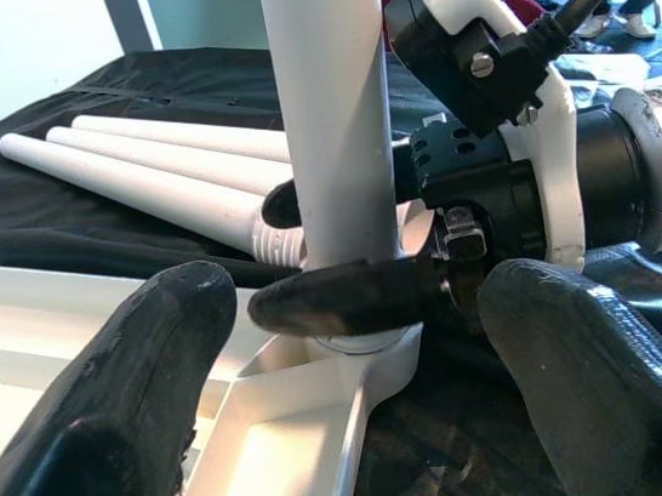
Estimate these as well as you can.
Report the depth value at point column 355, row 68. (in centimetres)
15.6 cm
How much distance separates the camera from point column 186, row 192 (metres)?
0.333 m
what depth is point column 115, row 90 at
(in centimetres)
67.6 cm
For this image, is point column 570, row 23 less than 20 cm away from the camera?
Yes
